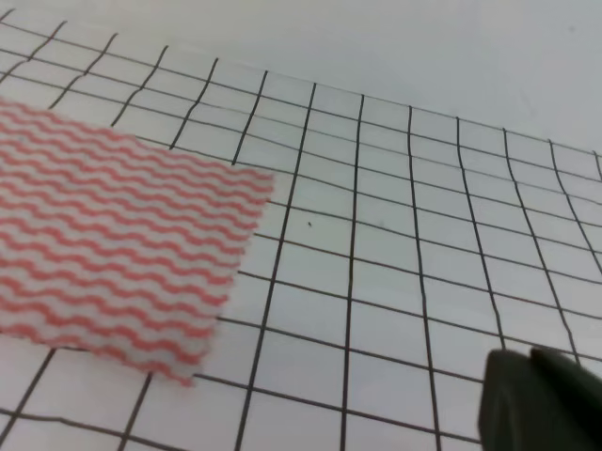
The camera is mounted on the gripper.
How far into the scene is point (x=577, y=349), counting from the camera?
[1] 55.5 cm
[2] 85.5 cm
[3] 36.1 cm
[3]
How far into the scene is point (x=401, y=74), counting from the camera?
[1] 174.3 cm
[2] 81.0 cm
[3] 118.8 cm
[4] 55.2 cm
[4]
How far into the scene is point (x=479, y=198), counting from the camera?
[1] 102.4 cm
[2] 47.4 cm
[2]
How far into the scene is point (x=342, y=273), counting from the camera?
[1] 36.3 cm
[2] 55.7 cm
[1]
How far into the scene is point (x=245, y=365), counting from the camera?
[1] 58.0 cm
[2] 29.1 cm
[2]
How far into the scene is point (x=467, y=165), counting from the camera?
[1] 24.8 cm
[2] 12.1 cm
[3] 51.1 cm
[3]
